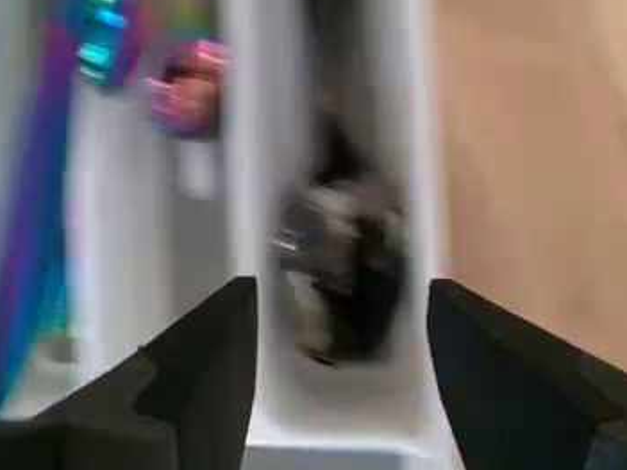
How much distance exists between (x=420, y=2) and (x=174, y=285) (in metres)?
0.14

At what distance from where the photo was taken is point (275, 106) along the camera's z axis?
0.684 ft

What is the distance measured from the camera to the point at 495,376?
0.08 m

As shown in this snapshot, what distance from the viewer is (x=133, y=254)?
22.0cm

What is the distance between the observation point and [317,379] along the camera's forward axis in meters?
0.20

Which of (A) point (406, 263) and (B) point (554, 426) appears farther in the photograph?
(A) point (406, 263)

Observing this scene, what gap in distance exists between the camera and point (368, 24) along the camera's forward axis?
20.9 centimetres

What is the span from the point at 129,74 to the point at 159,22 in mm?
23

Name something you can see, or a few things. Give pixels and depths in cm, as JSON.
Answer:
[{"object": "dark spoons", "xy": [340, 263], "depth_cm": 19.2}]

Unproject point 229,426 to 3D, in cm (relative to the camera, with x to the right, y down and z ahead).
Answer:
(-1.2, 2.6, 8.1)

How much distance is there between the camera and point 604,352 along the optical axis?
20.7 centimetres

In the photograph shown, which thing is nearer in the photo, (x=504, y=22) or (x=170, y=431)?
(x=170, y=431)

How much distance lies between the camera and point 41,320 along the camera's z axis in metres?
0.23

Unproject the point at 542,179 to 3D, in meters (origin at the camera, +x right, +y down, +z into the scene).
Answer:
(0.081, -0.020, 0.208)

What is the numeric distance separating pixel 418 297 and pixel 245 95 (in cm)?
9.2

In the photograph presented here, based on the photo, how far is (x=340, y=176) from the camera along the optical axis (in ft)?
0.67

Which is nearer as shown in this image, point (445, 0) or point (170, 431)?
point (170, 431)

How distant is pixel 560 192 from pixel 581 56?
48mm
